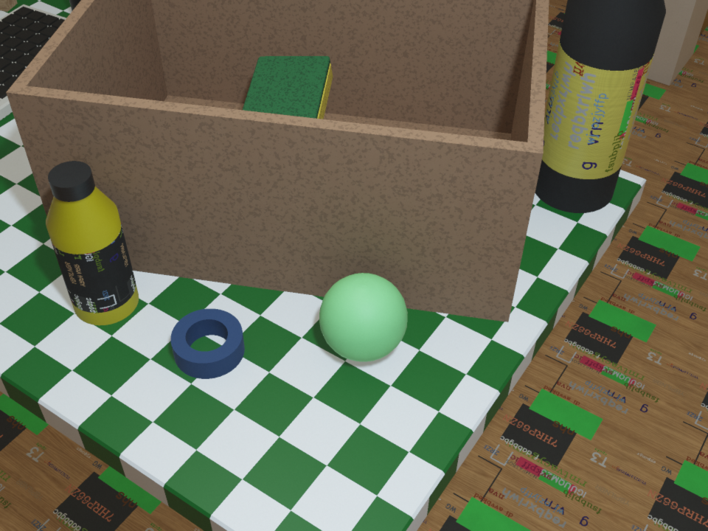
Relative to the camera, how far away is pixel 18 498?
54.07 inches

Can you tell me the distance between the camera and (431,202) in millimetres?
620

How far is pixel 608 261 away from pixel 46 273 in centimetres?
129.3

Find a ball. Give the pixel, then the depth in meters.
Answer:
(363, 317), 0.618 meters

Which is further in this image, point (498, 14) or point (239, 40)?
point (239, 40)

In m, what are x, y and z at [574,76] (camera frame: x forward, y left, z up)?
(0.699, -0.178, 0.153)

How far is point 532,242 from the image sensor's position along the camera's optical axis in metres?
0.760

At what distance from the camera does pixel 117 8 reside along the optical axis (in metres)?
0.759

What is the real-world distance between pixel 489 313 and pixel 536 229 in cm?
12.0

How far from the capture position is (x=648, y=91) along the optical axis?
86.40 inches

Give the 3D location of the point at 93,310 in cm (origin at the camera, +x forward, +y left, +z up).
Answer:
(67.5, 20.4, -3.5)

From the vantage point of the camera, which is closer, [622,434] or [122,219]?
[122,219]

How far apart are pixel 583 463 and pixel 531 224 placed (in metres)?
0.778

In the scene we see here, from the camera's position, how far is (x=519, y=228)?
24.52 inches

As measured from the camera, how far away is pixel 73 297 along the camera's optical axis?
67.3 centimetres

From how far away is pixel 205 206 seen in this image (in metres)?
0.663

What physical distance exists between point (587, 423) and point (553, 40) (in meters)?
1.256
